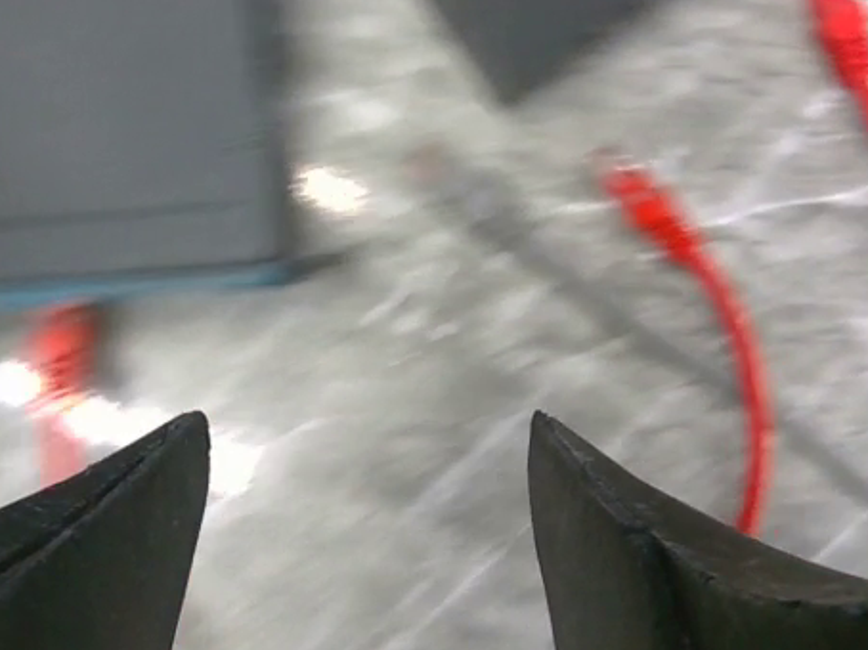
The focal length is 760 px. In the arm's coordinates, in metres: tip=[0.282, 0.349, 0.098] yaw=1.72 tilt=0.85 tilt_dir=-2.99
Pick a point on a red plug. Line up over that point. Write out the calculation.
Red plug: pixel (838, 12)
Going straight down, the gripper lands at: (379, 392)
Gap right in the picture ≈ 0.140 m
Gap up in the picture ≈ 0.117 m
Picture right, in the arm's axes = (cos(yaw), sin(yaw)) = (cos(1.72), sin(1.72)) = (-0.149, 0.989)
Picture up, in the arm's axes = (-sin(yaw), cos(yaw)) = (-0.989, -0.149)
Move = gap right · picture right + gap up · picture up = 0.140 · (-0.149, 0.989) + 0.117 · (-0.989, -0.149) = (-0.137, 0.121) m
Goal = tip + move = (0.282, 0.349) + (-0.137, 0.121) = (0.145, 0.470) m
Length of the move = √((-0.137)² + 0.121²) = 0.183 m
Lined up to begin with (within 0.02 m)? 0.183 ≥ 0.02, so no
